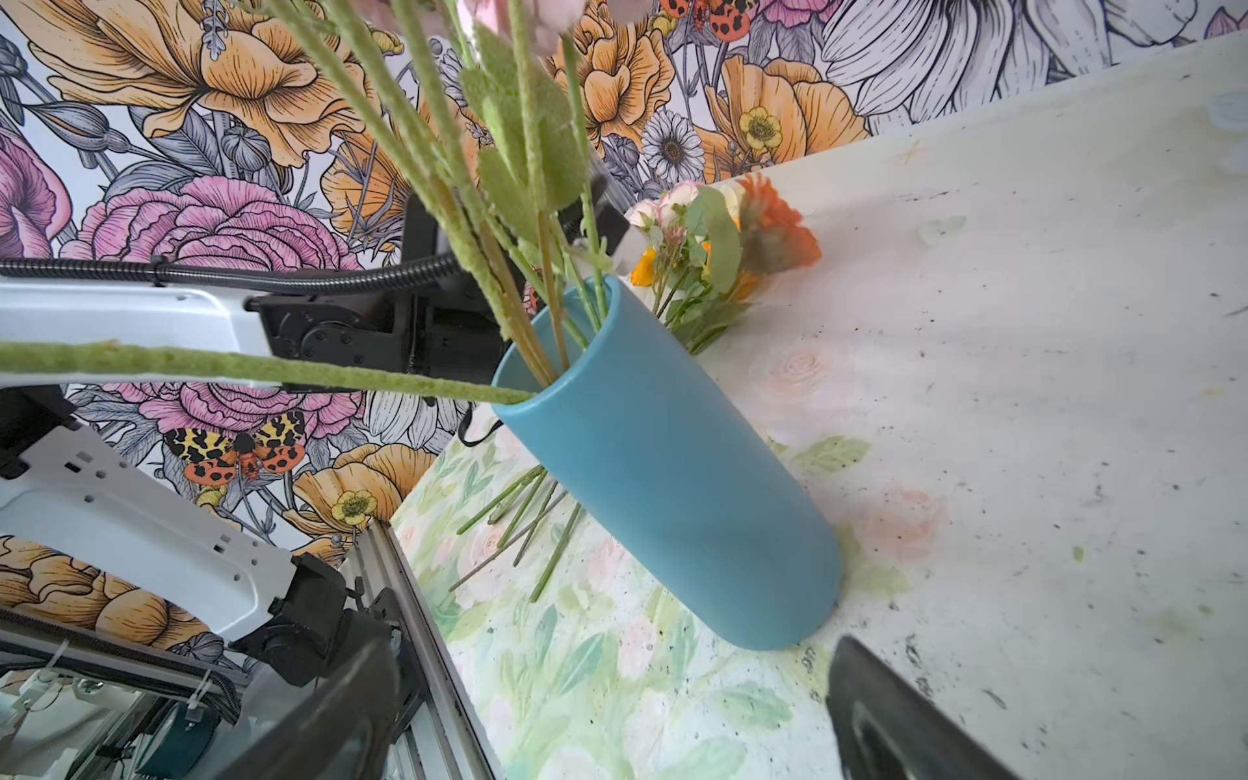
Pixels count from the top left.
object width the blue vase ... 7.8 cm
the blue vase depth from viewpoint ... 17.2 cm
